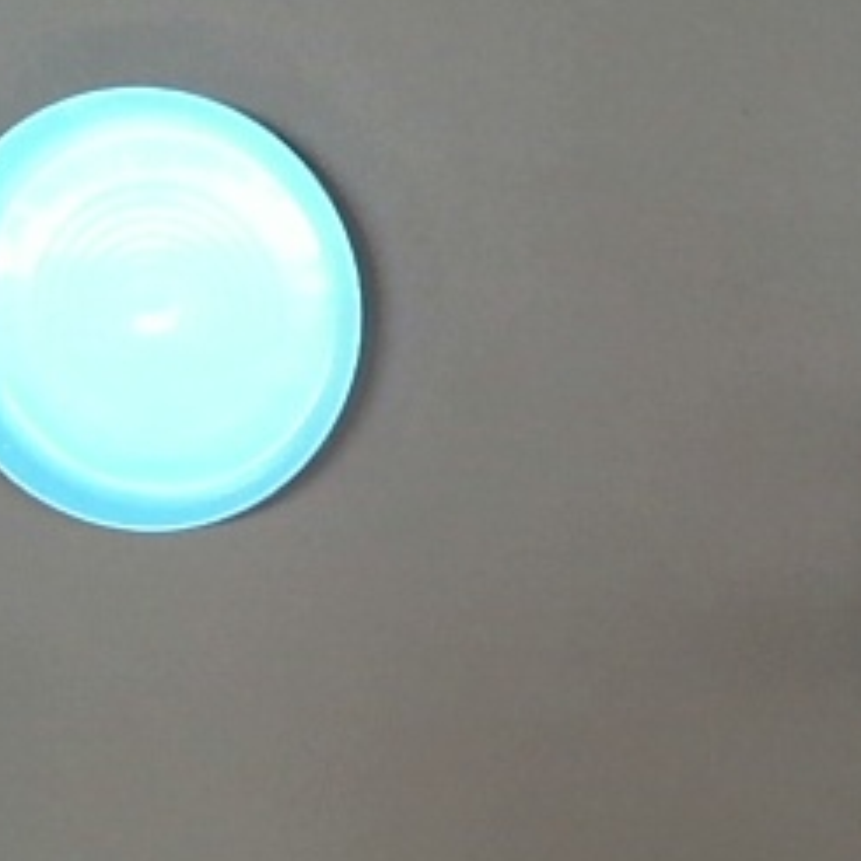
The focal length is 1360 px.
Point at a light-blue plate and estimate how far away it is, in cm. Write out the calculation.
Pixel: (145, 271)
Edge pixels: (145, 89), (145, 530)
Size in the image = 530 - 89 = 441 px
Real size ≈ 18.4 cm
Distance = focal length × real size / size in the image = 1360 × 18.4 / 441 = 56.7 cm
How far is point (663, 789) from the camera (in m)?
0.609
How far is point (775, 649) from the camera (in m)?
0.597
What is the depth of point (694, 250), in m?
0.572
